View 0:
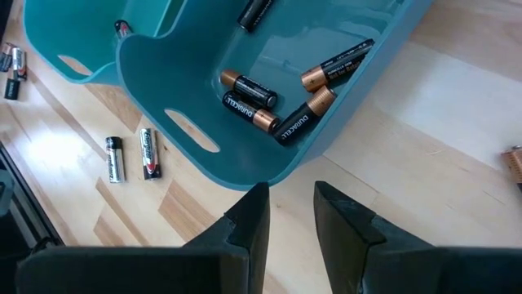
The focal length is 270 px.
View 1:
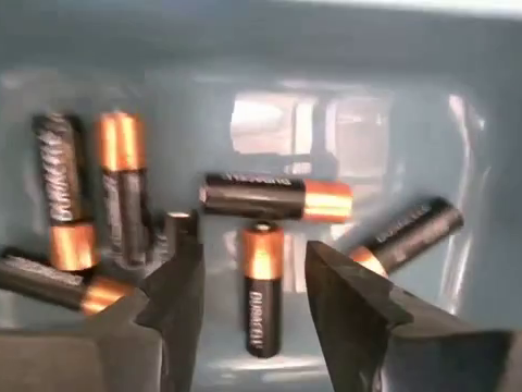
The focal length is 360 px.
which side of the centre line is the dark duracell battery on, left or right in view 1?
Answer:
right
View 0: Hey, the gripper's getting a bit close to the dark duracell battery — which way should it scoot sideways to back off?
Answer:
left
